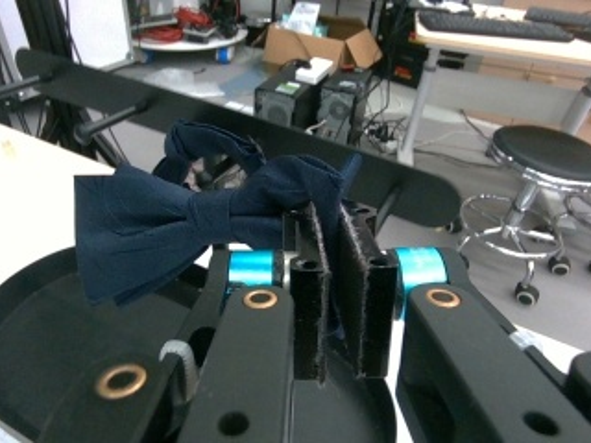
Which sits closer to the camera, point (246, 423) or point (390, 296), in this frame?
Should be point (246, 423).
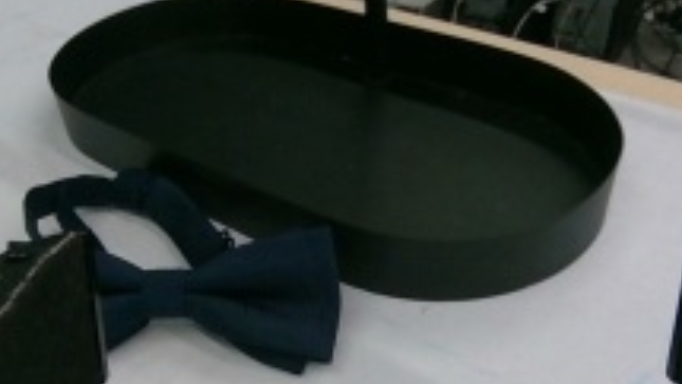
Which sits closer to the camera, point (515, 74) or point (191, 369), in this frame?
Should be point (191, 369).
